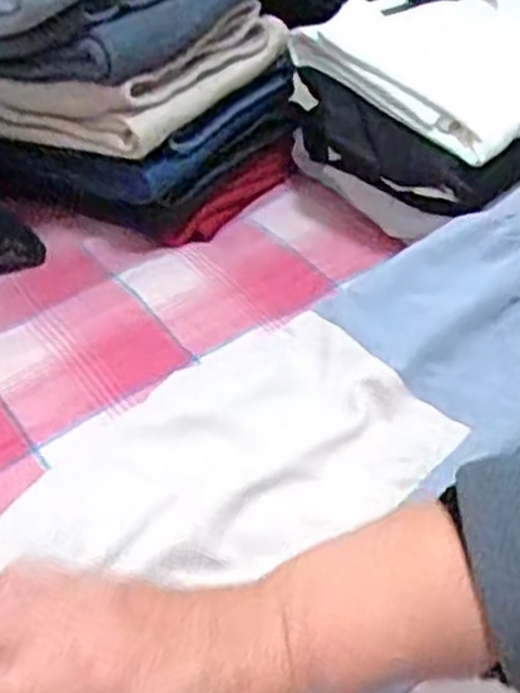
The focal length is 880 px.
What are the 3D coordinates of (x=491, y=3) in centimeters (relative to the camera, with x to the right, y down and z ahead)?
(23.6, -34.9, 88.7)

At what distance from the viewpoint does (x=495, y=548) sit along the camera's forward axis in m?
0.30

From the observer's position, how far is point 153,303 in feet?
2.57

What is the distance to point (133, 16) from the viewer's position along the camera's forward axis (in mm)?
746

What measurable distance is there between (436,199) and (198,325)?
228 millimetres

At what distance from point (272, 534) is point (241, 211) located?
47.3 centimetres

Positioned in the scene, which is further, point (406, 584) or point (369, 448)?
point (369, 448)

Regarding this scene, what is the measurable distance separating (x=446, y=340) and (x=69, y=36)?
15.96 inches

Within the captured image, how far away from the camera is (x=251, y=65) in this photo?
32.34 inches

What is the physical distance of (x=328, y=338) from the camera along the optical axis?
578mm

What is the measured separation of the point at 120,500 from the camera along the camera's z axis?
0.51 m

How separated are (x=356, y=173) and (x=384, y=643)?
0.55 meters

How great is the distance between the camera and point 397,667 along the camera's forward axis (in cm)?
29.9

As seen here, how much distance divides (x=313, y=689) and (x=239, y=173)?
0.69 meters

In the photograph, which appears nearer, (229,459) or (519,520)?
(519,520)

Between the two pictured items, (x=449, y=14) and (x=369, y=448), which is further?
(x=449, y=14)

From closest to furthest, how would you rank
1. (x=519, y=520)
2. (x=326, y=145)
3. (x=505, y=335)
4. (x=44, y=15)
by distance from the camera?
(x=519, y=520) → (x=505, y=335) → (x=44, y=15) → (x=326, y=145)

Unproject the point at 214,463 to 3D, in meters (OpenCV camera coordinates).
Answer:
(-0.026, 0.068, 0.511)

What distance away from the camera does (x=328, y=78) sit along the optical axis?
2.694 feet

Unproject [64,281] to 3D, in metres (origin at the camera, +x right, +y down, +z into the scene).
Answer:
(-0.181, -0.060, 0.847)

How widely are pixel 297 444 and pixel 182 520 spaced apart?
0.08m

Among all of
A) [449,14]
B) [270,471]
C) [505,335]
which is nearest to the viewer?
[270,471]

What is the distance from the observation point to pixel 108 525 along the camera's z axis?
0.49m
